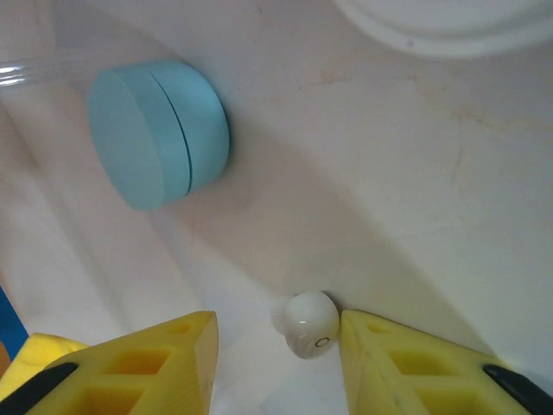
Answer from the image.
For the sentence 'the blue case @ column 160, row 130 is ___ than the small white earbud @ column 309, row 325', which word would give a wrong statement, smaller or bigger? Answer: smaller
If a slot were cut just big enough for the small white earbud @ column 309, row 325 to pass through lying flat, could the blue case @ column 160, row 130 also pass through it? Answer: no
